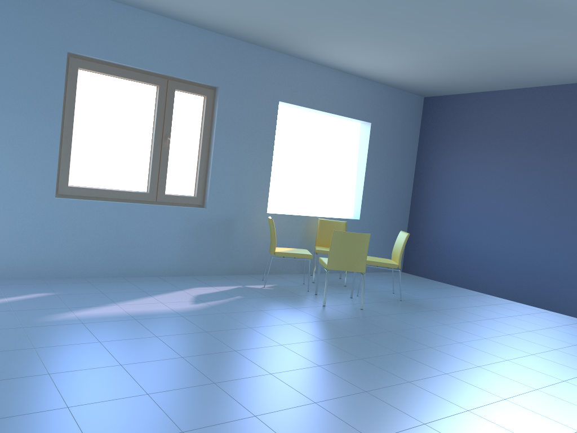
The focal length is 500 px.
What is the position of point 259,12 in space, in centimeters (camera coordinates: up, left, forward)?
(176, 25, 430)

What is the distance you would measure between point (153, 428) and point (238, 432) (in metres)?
0.35

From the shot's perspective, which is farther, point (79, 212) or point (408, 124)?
point (408, 124)

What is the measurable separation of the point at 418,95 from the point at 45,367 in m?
5.92

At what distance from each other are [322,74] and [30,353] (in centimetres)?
442

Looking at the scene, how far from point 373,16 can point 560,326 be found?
3386mm

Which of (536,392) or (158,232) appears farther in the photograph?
(158,232)

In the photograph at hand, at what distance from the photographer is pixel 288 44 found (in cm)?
519

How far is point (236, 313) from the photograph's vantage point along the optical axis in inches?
156

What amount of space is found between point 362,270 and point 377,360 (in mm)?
1447

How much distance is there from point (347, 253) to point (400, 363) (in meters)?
1.49

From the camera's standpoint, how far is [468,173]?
21.0 ft

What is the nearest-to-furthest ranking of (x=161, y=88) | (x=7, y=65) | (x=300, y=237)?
(x=7, y=65), (x=161, y=88), (x=300, y=237)

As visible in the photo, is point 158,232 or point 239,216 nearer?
point 158,232

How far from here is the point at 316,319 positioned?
13.3ft

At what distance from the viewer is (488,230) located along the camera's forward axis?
6.15 metres

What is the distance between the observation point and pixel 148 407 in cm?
222

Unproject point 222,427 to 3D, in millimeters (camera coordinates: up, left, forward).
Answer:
(-891, 278, 2115)

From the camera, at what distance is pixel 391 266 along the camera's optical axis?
16.8 ft

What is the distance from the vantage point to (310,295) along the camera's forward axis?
16.1 ft

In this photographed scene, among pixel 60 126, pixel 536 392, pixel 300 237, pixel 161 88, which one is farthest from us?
pixel 300 237

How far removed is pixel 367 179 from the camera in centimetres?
657

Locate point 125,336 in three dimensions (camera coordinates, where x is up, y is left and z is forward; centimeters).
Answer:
(-75, 101, 311)
